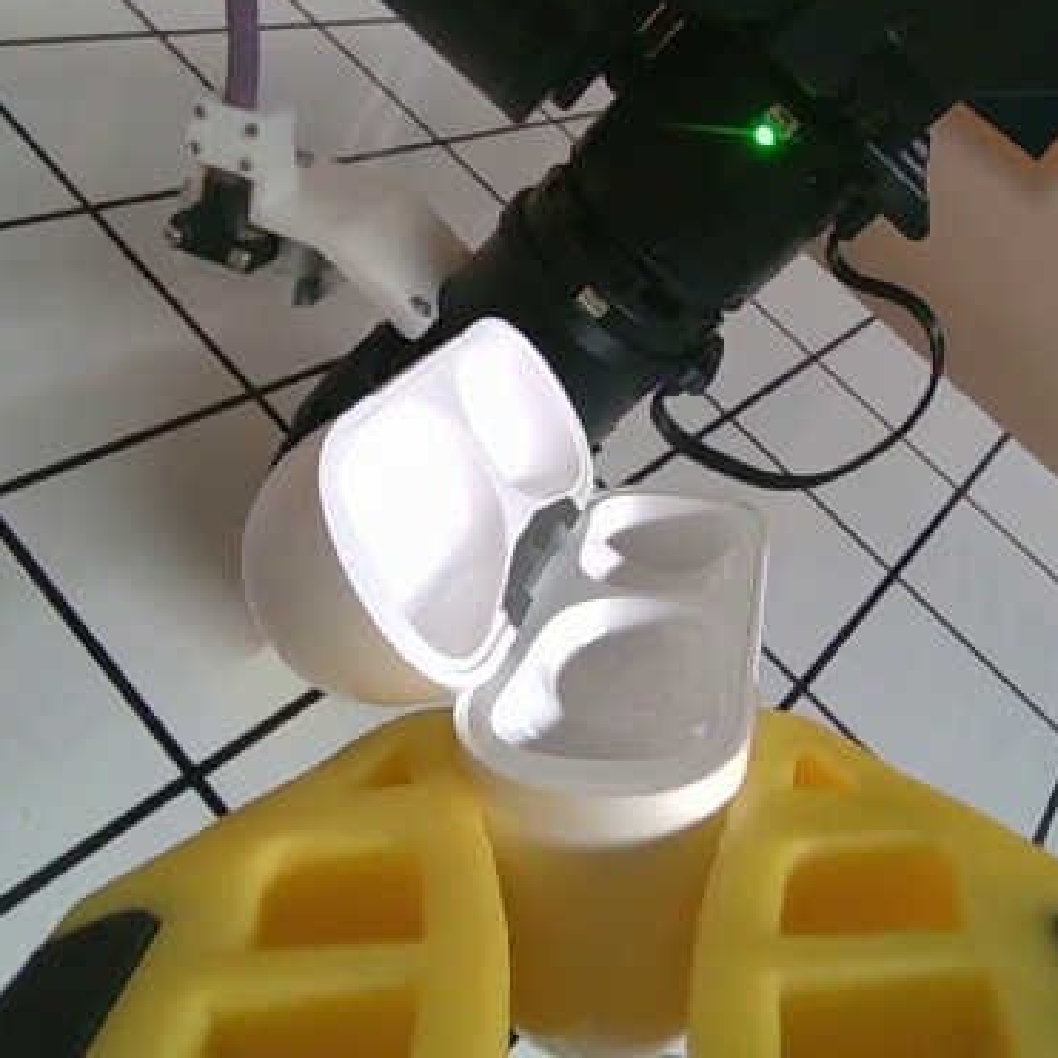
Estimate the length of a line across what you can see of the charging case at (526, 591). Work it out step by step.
Physical size ~ 3.7 cm
Opposite edges: (316, 433), (746, 757)
Size in the image = sqrt((746 - 316)**2 + (757 - 433)**2) = 538 px
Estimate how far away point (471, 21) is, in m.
0.24
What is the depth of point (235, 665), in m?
0.31
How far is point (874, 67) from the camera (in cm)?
21.0
